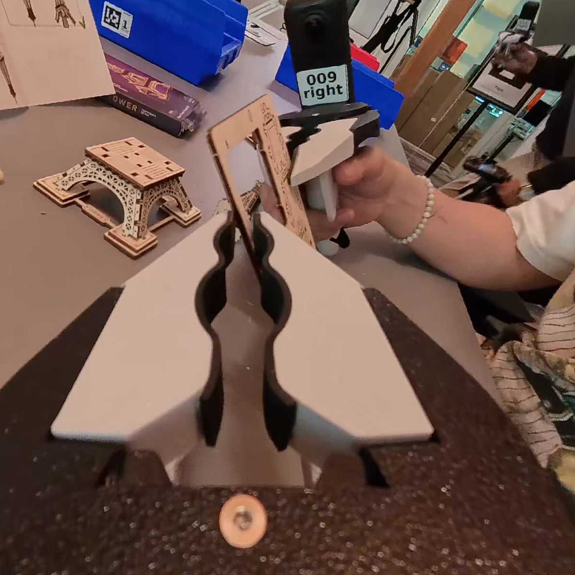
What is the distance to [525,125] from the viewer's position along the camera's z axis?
3874 mm

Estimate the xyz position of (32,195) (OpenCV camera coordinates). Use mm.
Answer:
(-162, -59, 221)

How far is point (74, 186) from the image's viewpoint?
0.777 feet

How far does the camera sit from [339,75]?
0.987ft

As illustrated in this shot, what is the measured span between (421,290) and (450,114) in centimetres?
526.9

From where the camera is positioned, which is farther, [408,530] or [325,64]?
[325,64]

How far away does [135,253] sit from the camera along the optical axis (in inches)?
8.92

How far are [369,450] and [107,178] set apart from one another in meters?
0.226

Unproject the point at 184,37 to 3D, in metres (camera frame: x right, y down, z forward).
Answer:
(-0.142, -0.337, 0.477)

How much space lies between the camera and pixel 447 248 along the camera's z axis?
43.0cm

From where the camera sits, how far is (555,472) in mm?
317

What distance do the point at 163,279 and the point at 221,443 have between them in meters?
0.110

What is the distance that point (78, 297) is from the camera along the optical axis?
0.190 m

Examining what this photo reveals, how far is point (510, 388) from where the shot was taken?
0.377 m

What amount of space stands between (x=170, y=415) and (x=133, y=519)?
0.060 ft

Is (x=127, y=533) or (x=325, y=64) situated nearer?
(x=127, y=533)

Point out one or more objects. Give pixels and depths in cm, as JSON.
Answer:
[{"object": "purple box", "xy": [154, 96], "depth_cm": 38.1}, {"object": "thin wooden parts sheet", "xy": [234, 118], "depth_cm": 13.6}]
